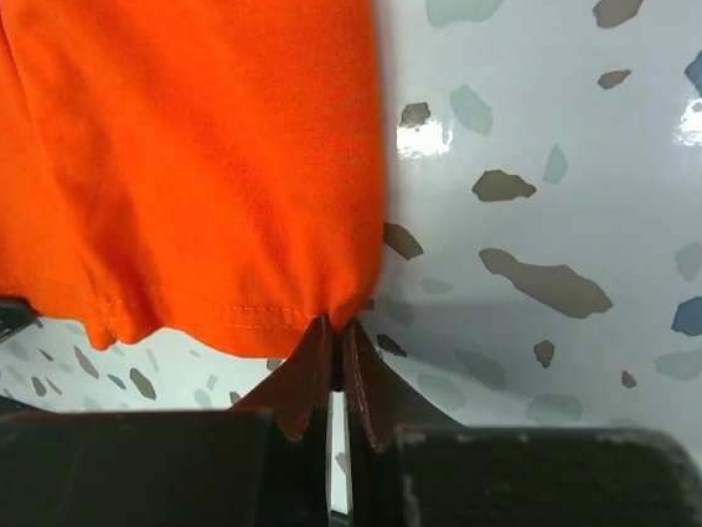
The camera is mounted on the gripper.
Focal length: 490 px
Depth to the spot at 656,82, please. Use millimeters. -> 89
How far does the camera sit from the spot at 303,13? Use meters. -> 0.105
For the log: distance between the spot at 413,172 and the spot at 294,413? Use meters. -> 0.066
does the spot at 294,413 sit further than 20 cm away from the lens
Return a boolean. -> False
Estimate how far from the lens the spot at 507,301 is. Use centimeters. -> 12.4
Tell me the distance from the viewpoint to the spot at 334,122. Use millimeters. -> 114
